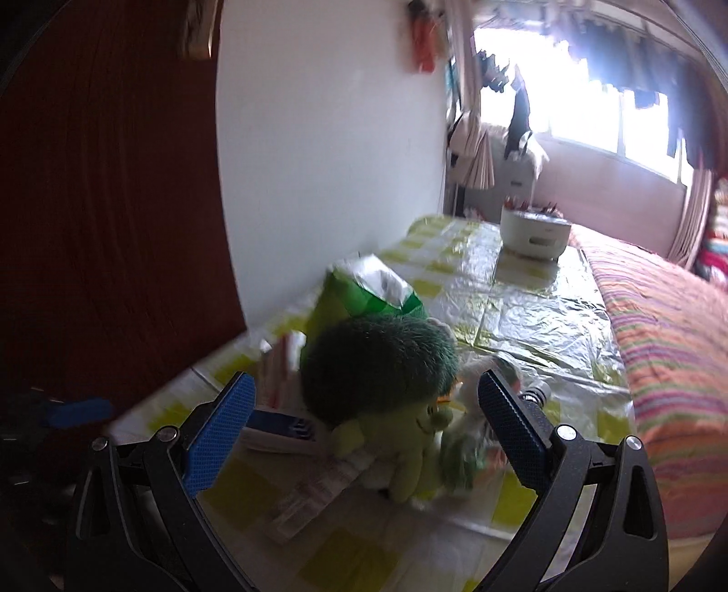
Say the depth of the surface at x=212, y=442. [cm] 7.1 cm
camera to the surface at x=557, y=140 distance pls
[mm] 1785 mm
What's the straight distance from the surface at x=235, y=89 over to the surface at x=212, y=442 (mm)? 602 mm
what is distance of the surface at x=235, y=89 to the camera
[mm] 393 mm
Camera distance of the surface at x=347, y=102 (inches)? 26.6 in
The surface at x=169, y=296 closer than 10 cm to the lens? no
